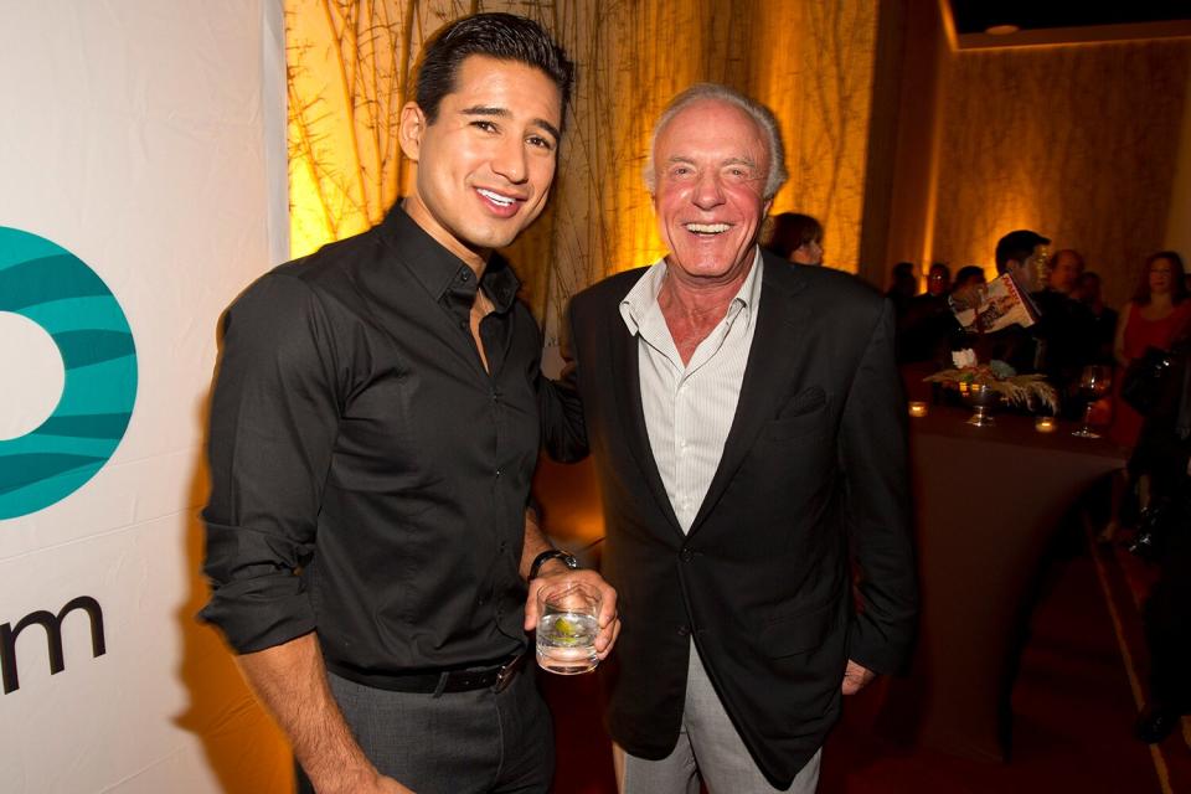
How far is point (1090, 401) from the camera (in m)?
2.99
